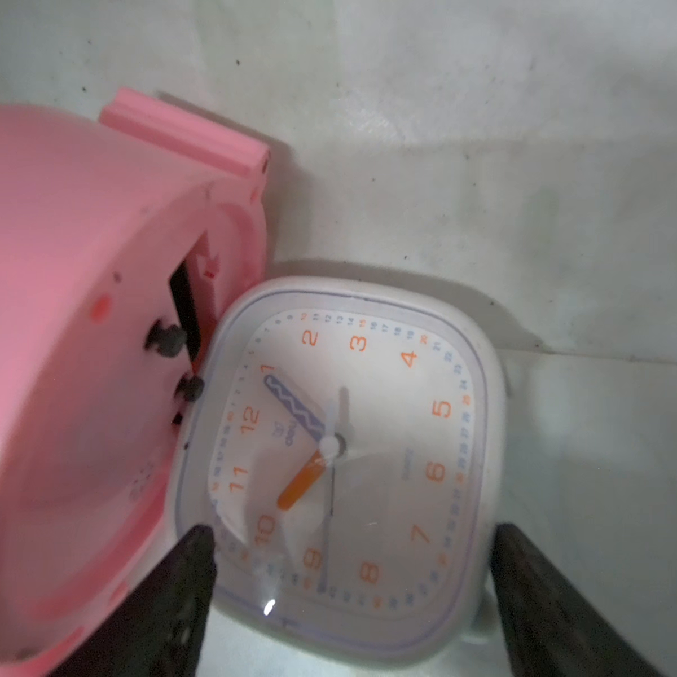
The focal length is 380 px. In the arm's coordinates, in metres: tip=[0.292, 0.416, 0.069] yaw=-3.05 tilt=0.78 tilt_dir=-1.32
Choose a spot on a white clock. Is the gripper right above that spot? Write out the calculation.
White clock: pixel (344, 458)
Spot straight below the gripper: (347, 538)
Error right in the picture ≈ 0.000 m
Error up in the picture ≈ 0.019 m
Picture right, in the arm's axes = (cos(yaw), sin(yaw)) = (cos(-3.05), sin(-3.05)) = (-0.996, -0.091)
Picture up, in the arm's axes = (-sin(yaw), cos(yaw)) = (0.091, -0.996)
Move = error right · picture right + error up · picture up = 0.000 · (-0.996, -0.091) + 0.019 · (0.091, -0.996) = (0.002, -0.019) m
Goal = tip + move = (0.292, 0.416) + (0.002, -0.019) = (0.294, 0.397) m
Distance to move = √(0.002² + (-0.019)²) = 0.019 m
Lined up (within 0.02 m)? 0.019 < 0.02, so yes
